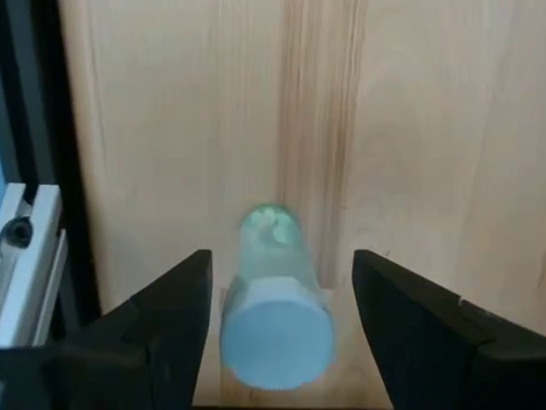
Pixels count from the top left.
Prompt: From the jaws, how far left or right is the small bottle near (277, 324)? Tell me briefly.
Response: 6 millimeters left or so.

